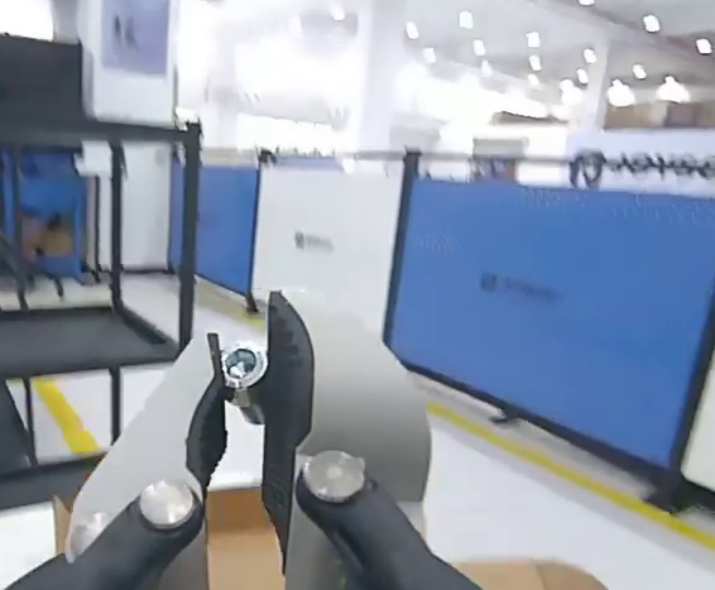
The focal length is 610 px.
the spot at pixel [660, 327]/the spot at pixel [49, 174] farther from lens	The spot at pixel [49, 174]
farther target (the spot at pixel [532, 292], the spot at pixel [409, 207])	The spot at pixel [409, 207]
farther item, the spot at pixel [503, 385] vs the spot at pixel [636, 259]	The spot at pixel [503, 385]
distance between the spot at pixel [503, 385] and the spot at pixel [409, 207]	0.93m
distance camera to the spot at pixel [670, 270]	2.10m
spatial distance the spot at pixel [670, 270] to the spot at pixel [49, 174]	3.19m
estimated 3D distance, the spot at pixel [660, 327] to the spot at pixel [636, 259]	0.24m
